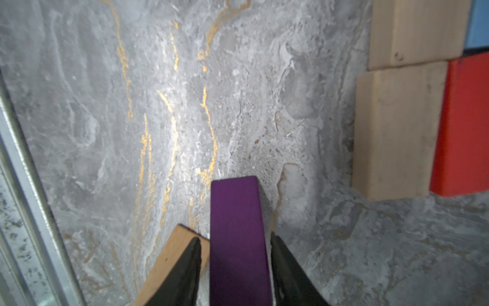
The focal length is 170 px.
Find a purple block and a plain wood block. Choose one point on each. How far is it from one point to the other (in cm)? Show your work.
Purple block: pixel (238, 269), depth: about 7.1 cm
Plain wood block: pixel (399, 94), depth: about 7.8 cm
Gap in the image plane: about 10.2 cm
Depth gap = 7.8 - 7.1 = 0.7 cm
Straight-line distance = sqrt(gap in the image plane^2 + depth gap^2) = sqrt(10.2^2 + 0.7^2) = 10.2 cm
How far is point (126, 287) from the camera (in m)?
0.13
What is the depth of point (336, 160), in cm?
10.0
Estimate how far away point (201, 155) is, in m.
0.10
